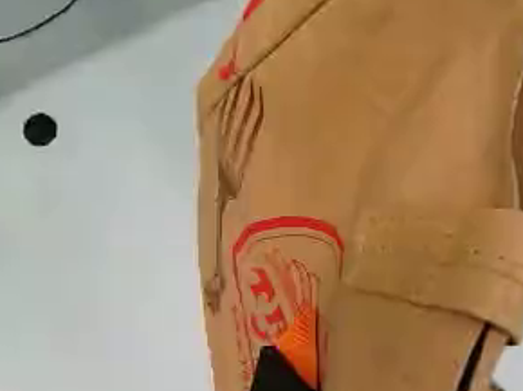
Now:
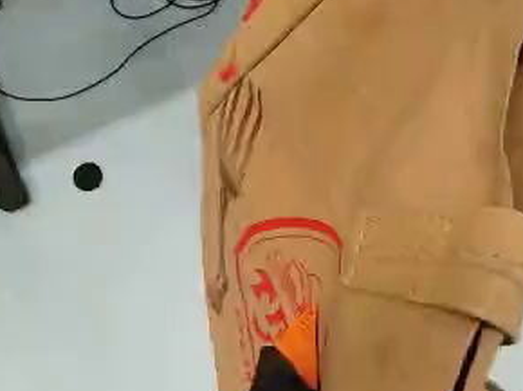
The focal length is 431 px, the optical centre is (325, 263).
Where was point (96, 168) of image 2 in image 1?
[49, 120]
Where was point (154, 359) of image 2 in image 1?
[124, 330]
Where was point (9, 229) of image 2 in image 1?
out of view
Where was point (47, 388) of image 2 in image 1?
[8, 365]
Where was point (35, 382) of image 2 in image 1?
out of view
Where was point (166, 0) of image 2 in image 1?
out of view
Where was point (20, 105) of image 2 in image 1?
out of view
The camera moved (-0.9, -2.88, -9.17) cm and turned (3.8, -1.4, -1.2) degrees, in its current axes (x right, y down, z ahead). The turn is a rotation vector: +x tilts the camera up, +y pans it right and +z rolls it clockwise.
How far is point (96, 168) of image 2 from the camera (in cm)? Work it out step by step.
Same point in image 1: (49, 120)
Lens distortion: small
Without the rotation = (49, 120) rotated by (-3.8, 1.4, 1.2) degrees = (71, 148)
Disparity in x = 71 − 96 = -25 px
Pixels from centre = 71 − 325 = -254 px
Depth = (focal length × move right − pixels from centre × move ahead) / disparity = (431 × (-0.9) − (-254) × (-9.17)) / (-25) = (-387.9 − 2329.18) / (-25) = -2717.08 / (-25) = 108.7 cm
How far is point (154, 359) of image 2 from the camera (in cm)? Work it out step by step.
Same point in image 1: (124, 330)
Lens distortion: small
Without the rotation = (124, 330) rotated by (-3.8, 1.4, 1.2) degrees = (133, 355)
Disparity in x = 133 − 154 = -21 px
Pixels from centre = 133 − 325 = -192 px
Depth = (focal length × move right − pixels from centre × move ahead) / disparity = (431 × (-0.9) − (-192) × (-9.17)) / (-21) = (-387.9 − 1760.64) / (-21) = -2148.54 / (-21) = 102.3 cm
